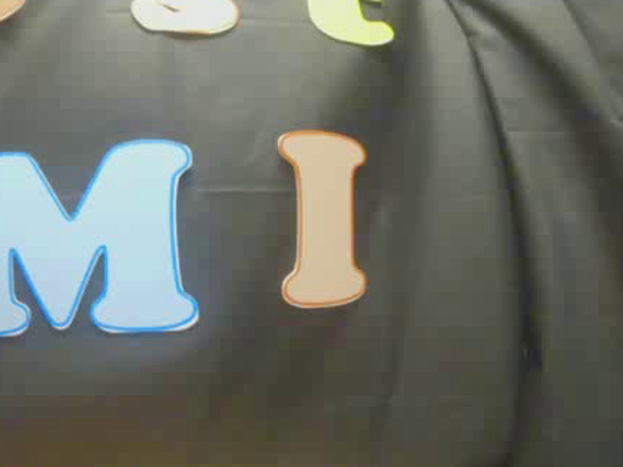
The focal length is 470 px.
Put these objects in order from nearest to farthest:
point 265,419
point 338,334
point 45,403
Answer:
point 45,403 < point 265,419 < point 338,334

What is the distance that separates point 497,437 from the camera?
0.748 metres

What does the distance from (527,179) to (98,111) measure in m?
0.884

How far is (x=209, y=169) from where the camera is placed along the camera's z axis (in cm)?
75.3

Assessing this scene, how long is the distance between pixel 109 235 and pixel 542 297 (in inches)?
31.27

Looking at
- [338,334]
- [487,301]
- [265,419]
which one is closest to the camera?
[265,419]

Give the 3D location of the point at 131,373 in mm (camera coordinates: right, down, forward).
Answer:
(-258, 227, 595)

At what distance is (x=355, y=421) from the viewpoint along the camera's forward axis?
706mm

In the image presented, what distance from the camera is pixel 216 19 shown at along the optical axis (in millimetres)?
963

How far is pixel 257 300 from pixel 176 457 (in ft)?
0.999

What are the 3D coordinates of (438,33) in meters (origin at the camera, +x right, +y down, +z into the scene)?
(0.384, -0.632, 1.125)

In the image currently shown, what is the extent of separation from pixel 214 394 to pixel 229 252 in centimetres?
25.2

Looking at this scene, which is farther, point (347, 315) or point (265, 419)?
point (347, 315)

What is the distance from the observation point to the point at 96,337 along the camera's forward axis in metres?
0.594

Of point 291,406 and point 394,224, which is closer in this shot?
point 291,406

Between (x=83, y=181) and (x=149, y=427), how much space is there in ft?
1.585

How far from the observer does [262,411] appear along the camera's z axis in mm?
652

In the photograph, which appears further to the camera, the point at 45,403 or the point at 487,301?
the point at 487,301

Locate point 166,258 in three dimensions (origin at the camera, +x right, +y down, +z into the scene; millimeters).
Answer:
(-218, 40, 669)

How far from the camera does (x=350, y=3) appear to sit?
1.126 m

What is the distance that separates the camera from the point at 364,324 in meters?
0.759

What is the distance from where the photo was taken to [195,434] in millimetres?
602

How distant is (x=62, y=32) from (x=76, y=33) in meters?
0.034
